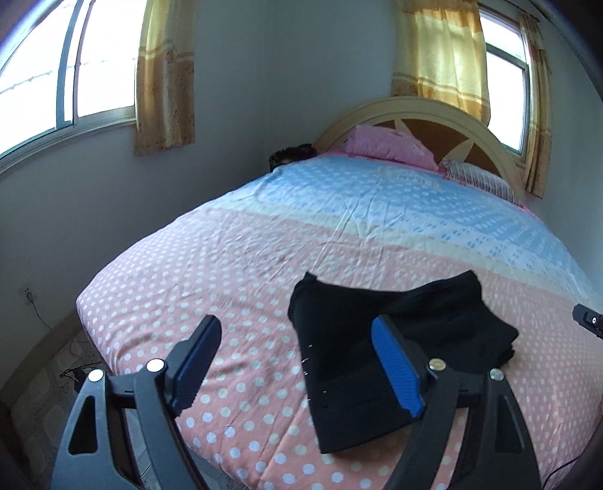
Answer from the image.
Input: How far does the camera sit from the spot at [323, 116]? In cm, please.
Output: 169.3 centimeters
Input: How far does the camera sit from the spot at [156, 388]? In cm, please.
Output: 5.5 centimeters
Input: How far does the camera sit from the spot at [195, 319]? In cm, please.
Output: 25.6 centimeters
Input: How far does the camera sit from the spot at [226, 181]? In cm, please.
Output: 162.2 centimeters
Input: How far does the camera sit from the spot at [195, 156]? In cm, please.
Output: 126.8 centimeters
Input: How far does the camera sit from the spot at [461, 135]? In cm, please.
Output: 124.3 centimeters
